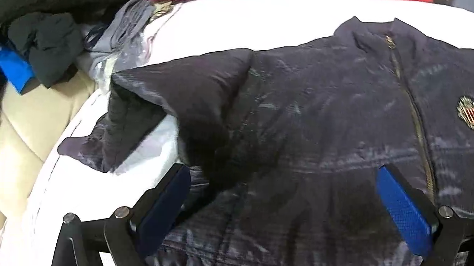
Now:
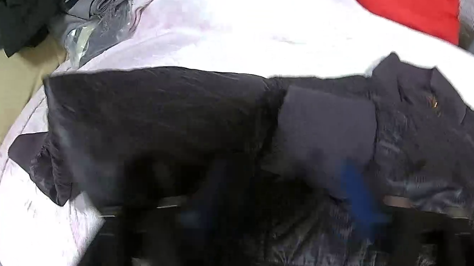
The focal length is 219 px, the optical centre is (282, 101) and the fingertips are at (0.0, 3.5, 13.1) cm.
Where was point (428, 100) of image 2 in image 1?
[383, 40]
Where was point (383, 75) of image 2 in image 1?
[341, 33]
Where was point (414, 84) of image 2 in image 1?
[371, 33]
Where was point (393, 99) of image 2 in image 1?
[350, 46]
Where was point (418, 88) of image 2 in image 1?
[374, 34]
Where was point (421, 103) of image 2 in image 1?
[377, 43]
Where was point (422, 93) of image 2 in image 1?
[377, 37]
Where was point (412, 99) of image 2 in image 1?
[368, 43]
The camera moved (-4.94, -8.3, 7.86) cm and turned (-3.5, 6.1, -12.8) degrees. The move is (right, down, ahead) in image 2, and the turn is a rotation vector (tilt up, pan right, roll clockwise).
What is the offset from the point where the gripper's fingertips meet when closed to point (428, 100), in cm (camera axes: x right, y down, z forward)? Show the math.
Same point in image 1: (383, 40)
Lens distortion: too large to triangulate
Depth ≈ 24.8 cm
Right of the camera ≈ 19.7 cm
Down from the camera ≈ -0.2 cm
Offset = (right, down, depth) − fingertips = (19.7, -0.2, 24.8) − (0.0, 3.5, 13.1) = (19.7, -3.7, 11.7) cm
If I closed now, would that point be between the fingertips? no
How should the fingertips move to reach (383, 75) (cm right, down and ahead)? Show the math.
Same point in image 1: (341, 33)
Lens distortion: small
With the camera's turn undone = (341, 33) rotated by (3.5, -6.1, 12.8) degrees = (332, 32)
Disparity in x = 332 − 383 = -51 px
Pixels from centre = 332 − 282 = 50 px
Depth = (focal length × move right − pixels from centre × move ahead) ÷ disparity = (219 × (-4.94) − 50 × 7.86) ÷ (-51) = (-1081.86 − 393) ÷ (-51) = -1474.86 ÷ (-51) = 28.9 cm
Right of the camera ≈ 14.4 cm
Down from the camera ≈ -3.7 cm
Offset = (right, down, depth) − fingertips = (14.4, -3.7, 28.9) − (0.0, 3.5, 13.1) = (14.4, -7.2, 15.8) cm
If I closed now, would that point be between the fingertips? no
